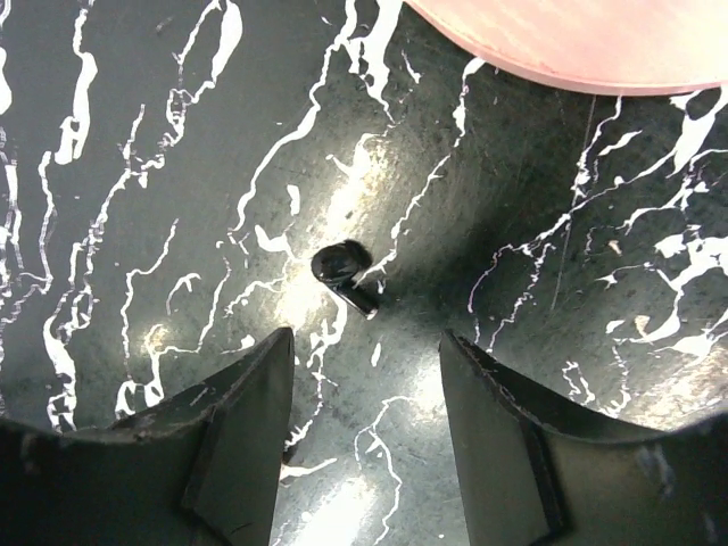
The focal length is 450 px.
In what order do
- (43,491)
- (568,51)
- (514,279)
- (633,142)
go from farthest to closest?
(514,279), (633,142), (568,51), (43,491)

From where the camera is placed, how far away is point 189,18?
0.551 feet

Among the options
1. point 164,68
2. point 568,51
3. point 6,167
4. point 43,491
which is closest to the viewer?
point 43,491

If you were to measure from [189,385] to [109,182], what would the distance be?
10.0 centimetres

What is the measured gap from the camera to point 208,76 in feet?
0.562

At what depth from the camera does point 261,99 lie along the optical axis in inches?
6.57

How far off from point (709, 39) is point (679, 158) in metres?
0.039

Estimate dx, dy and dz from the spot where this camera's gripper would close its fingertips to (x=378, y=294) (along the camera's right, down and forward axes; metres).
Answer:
(0.006, -0.013, 0.022)

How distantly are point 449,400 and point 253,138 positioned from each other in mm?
121

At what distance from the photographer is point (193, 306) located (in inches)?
7.91

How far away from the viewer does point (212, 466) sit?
2.88 inches

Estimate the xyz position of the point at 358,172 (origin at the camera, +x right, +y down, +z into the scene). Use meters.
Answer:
(-0.003, -0.038, 0.162)

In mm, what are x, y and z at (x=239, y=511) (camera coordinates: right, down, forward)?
(-26, 47, 88)

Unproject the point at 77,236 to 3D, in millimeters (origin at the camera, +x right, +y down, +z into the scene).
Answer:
(-140, -20, 213)

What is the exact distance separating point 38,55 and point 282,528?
0.246 m

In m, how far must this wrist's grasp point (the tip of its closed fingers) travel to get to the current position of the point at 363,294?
0.027

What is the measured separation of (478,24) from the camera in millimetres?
114

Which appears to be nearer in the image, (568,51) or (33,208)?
(568,51)

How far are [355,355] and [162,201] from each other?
107 mm

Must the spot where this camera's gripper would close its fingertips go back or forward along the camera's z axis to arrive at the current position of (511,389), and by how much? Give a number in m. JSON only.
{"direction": "back", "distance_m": 0.061}

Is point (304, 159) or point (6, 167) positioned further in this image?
point (6, 167)

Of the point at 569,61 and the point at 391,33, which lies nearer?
the point at 569,61

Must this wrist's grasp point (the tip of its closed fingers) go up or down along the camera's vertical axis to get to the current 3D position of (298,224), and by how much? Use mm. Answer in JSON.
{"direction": "up", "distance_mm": 40}

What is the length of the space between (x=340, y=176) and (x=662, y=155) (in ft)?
0.340

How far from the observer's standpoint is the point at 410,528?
7.65 inches

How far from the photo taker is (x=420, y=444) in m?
0.182

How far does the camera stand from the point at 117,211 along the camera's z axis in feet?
0.660
